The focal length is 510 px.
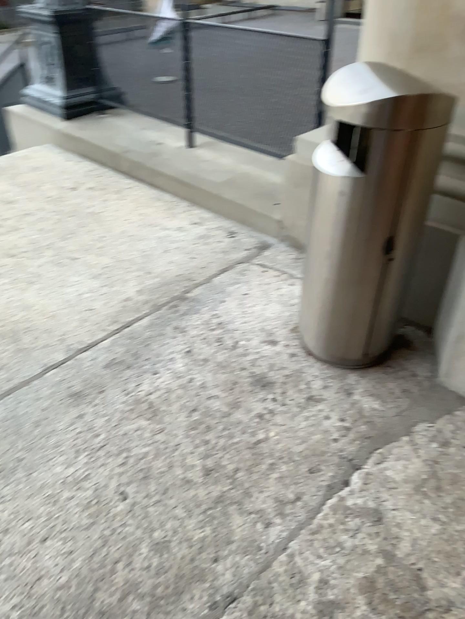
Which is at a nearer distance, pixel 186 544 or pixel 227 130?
pixel 186 544

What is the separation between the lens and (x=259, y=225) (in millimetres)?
2938

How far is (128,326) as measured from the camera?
2266 millimetres

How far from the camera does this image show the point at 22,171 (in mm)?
3805

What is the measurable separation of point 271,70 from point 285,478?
2325 millimetres

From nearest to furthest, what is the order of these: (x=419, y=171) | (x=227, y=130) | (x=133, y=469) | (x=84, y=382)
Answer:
(x=419, y=171)
(x=133, y=469)
(x=84, y=382)
(x=227, y=130)

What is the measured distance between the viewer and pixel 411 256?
182 centimetres

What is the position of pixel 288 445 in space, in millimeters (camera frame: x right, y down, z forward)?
(193, 484, 1744)

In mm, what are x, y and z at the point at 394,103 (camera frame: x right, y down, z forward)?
(457, -558, 1438)

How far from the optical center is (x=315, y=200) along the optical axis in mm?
1928

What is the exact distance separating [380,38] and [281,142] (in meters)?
1.01

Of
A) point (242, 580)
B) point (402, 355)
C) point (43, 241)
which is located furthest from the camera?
point (43, 241)

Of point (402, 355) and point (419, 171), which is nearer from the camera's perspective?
point (419, 171)

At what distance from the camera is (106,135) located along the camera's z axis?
3.98 meters

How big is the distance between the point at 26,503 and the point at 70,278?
1.28 m

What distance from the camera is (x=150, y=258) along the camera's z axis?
108 inches

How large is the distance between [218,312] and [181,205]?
1169 millimetres

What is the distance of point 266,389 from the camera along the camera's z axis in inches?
77.0

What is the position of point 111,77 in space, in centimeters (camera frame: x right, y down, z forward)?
(-96, -180, 410)

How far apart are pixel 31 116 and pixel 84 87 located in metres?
0.62

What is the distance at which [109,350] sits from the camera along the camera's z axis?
213 cm

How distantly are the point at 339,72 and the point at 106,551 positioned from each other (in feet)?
5.45

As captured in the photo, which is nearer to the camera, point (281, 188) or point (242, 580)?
point (242, 580)
